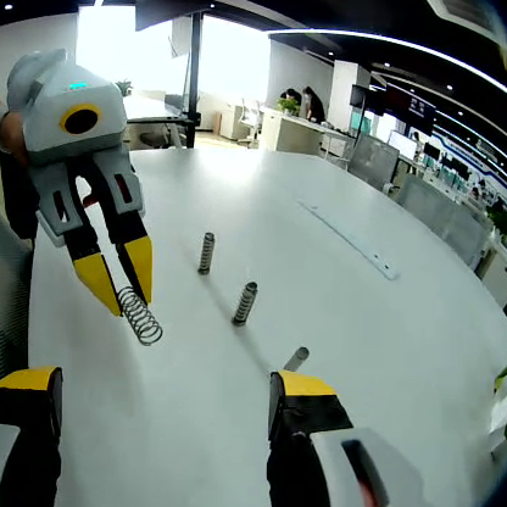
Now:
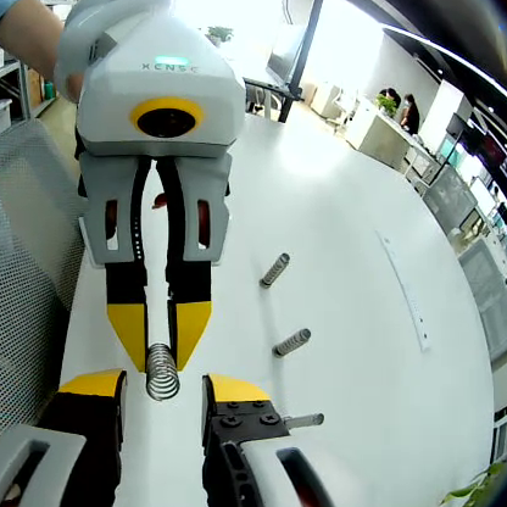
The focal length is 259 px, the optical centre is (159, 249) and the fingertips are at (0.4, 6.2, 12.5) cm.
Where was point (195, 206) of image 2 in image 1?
[114, 179]
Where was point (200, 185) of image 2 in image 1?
[112, 165]
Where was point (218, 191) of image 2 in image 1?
[126, 166]
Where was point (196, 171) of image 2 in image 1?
[107, 157]
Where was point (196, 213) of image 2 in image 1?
[116, 183]
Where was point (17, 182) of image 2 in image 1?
out of view
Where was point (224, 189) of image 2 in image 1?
[130, 165]
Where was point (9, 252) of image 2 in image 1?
out of view
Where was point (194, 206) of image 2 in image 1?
[113, 179]
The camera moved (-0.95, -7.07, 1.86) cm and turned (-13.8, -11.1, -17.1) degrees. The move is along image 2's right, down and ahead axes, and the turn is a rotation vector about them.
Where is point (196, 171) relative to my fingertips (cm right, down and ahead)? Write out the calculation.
In image 1: (107, 157)
Lens distortion: too large to triangulate
Estimated depth ≈ 13.5 cm
Right of the camera ≈ 2.0 cm
Down from the camera ≈ -4.3 cm
Offset = (right, down, depth) - fingertips = (2.0, -4.3, 13.5) - (0.4, 6.2, 12.5) = (1.6, -10.5, 1.0) cm
Would closing now pinch that exact spot? no
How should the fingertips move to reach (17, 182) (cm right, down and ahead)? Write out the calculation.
In image 1: out of view, so can't triangulate
Estimated depth ≈ 25.7 cm
Right of the camera ≈ -16.2 cm
Down from the camera ≈ -7.7 cm
Offset = (right, down, depth) - fingertips = (-16.2, -7.7, 25.7) - (0.4, 6.2, 12.5) = (-16.6, -13.9, 13.2) cm
Would closing now pinch that exact spot? no
